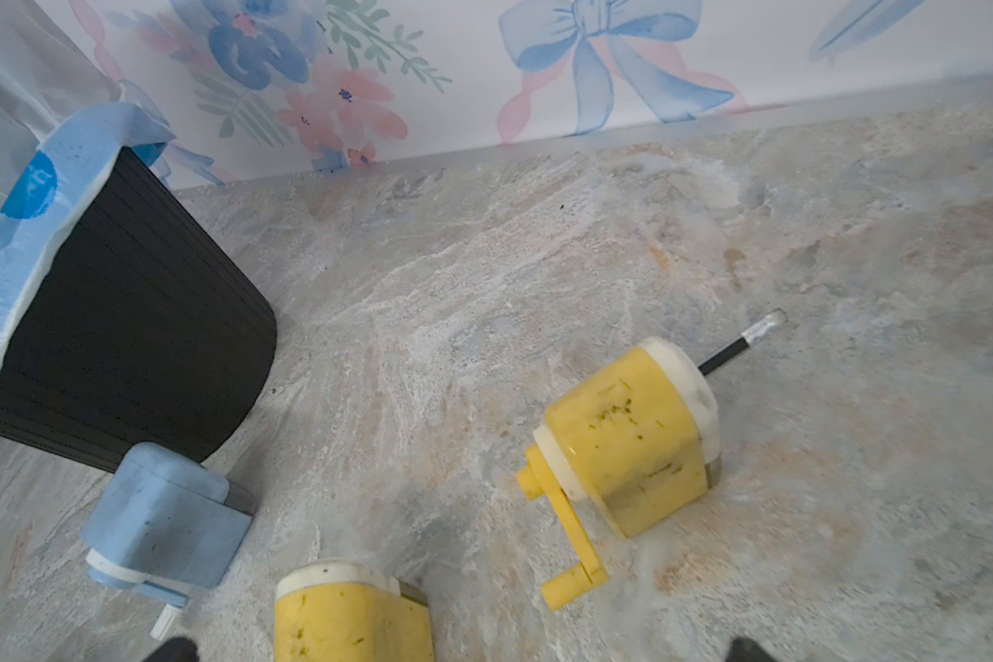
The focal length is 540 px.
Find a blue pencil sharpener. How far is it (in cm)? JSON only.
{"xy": [169, 521], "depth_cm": 32.1}
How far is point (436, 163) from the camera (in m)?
0.496
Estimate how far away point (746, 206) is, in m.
0.340
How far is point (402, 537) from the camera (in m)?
0.324
